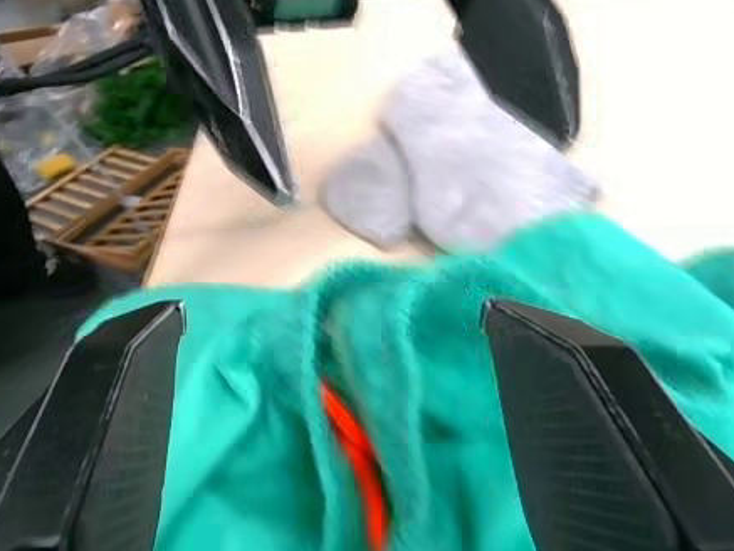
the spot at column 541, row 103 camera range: 7 inches.
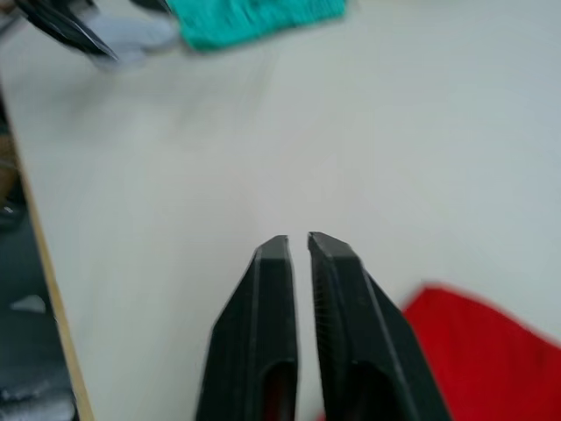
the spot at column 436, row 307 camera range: 8 inches.
